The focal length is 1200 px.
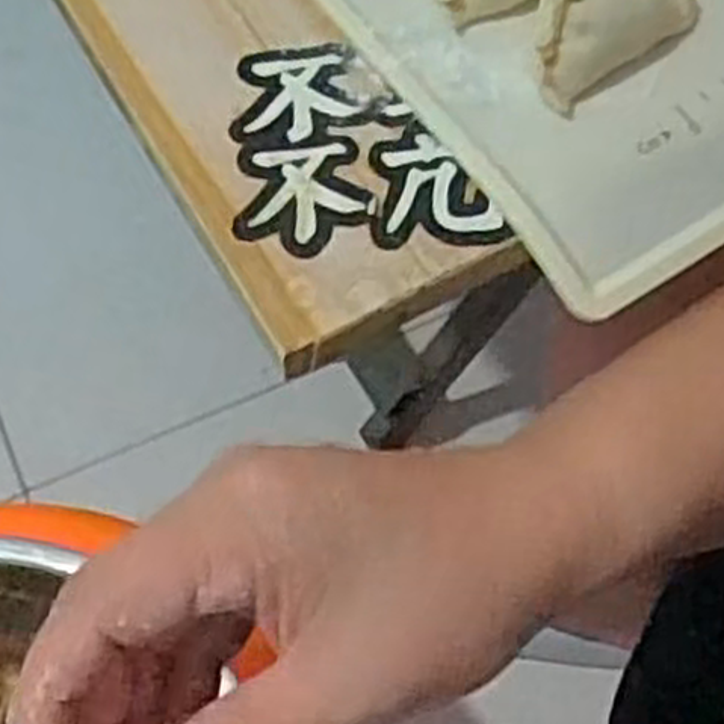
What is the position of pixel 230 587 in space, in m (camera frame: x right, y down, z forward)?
(-0.028, 0.047, 0.257)

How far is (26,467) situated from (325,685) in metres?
0.625

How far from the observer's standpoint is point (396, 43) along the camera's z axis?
34.8 cm

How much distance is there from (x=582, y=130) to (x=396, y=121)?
5.3cm

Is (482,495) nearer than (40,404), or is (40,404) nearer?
(482,495)

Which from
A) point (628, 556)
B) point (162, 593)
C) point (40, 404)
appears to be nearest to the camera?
point (162, 593)

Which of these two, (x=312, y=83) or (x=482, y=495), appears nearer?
(x=482, y=495)

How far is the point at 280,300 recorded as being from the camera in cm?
31.1

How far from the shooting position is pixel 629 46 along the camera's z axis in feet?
1.107

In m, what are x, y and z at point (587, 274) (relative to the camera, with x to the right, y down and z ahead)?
(0.060, -0.023, 0.316)

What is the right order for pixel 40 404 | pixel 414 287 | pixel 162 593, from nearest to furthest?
pixel 162 593, pixel 414 287, pixel 40 404

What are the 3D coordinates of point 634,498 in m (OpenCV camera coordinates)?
(0.065, 0.032, 0.286)

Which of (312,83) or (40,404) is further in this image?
(40,404)

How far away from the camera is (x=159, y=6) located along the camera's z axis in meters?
0.355

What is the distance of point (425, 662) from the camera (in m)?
0.269

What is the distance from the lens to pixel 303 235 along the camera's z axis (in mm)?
325

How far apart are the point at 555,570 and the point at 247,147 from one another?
0.143m

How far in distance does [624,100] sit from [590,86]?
0.44 inches

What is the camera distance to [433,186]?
1.077 ft

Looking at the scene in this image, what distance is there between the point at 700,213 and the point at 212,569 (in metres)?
0.169

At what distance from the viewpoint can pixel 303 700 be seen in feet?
0.870

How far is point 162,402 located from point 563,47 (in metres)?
0.560

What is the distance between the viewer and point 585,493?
28.4cm
